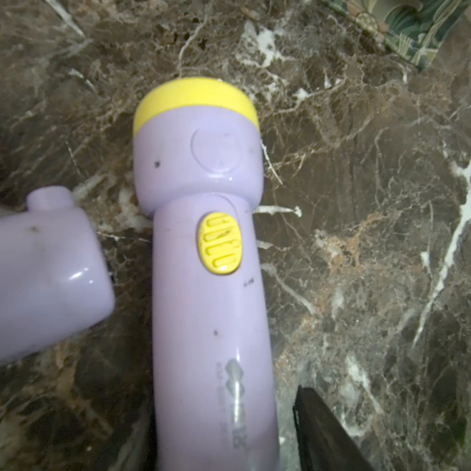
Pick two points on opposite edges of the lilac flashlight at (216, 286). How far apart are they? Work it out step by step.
Physical span ≈ 3.2 cm
Opposite edges: (152, 291), (261, 284)
Apparent span = √((261 − 152)² + (291 − 284)²) = 109 px
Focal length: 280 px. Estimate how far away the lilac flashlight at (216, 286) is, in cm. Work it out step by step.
Distance from the camera = focal length × physical span ÷ apparent span = 280 × 3.2 ÷ 109 = 8.2 cm
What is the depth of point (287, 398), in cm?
11.4
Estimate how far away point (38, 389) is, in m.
0.090
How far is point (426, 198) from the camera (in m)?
0.169
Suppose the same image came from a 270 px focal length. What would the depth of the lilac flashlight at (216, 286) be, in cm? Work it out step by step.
Distance from the camera = focal length × physical span ÷ apparent span = 270 × 3.2 ÷ 109 = 7.9 cm
